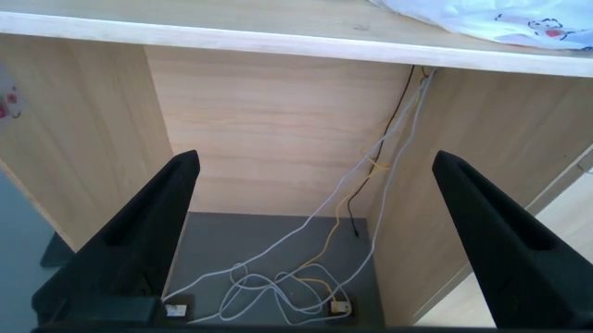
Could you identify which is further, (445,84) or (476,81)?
(445,84)

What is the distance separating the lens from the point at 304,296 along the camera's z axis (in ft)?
3.278

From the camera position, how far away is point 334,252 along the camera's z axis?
1.094 metres

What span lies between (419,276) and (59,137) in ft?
2.578

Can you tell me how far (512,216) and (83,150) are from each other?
552 mm

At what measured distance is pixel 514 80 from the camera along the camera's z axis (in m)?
0.491

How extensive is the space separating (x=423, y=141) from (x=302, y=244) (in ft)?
1.859

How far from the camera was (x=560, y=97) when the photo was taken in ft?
1.365

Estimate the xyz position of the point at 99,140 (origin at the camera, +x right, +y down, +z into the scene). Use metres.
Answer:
(-0.331, -0.051, 0.516)

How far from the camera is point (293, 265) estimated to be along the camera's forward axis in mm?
1058

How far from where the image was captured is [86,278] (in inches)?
2.84

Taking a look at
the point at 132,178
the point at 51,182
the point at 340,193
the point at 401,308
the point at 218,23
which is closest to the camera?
the point at 218,23

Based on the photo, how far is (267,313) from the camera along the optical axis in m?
0.964

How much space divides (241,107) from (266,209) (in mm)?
457

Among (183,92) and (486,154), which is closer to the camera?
(486,154)

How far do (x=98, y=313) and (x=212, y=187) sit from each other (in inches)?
39.57

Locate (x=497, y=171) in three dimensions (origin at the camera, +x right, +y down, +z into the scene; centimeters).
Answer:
(33.9, 0.2, 52.3)

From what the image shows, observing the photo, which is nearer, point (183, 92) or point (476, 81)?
point (476, 81)

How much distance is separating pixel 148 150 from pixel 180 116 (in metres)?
0.138

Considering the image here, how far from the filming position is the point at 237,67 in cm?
71.7

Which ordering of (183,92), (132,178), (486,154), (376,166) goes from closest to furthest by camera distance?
(486,154) → (132,178) → (183,92) → (376,166)

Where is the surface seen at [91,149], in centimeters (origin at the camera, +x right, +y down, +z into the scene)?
(-32.9, -3.4, 49.2)

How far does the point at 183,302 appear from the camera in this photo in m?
0.967
